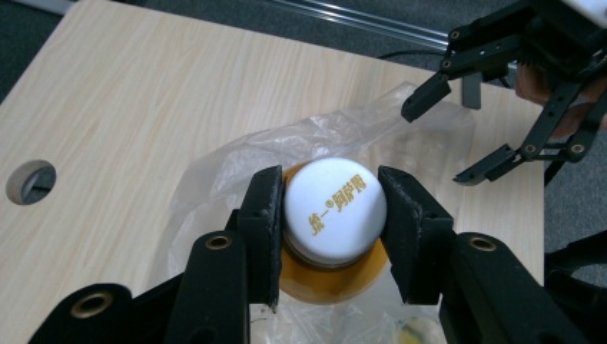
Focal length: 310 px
From this vantage point, how far off is the white cap (centimetres)? 9 centimeters
From this vantage point, how far off is the surface at x=556, y=68 (centimetres)? 19 centimeters
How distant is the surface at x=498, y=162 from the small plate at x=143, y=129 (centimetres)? small plate not found
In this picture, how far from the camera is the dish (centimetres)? not in the image
